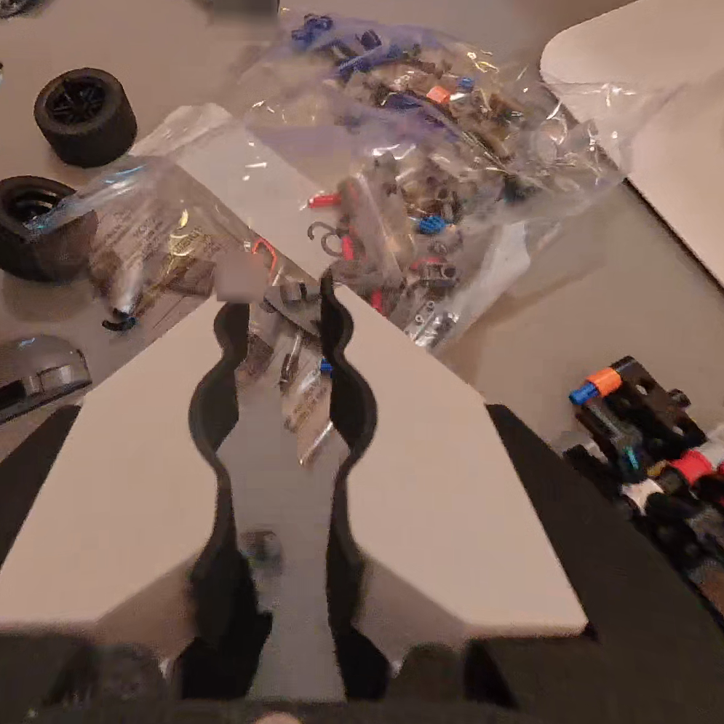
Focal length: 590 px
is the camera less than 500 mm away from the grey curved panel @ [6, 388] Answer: yes
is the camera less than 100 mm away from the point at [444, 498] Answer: yes
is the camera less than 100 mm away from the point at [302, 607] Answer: no
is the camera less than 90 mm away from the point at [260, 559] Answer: no
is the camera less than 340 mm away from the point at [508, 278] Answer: yes
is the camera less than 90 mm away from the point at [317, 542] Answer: no
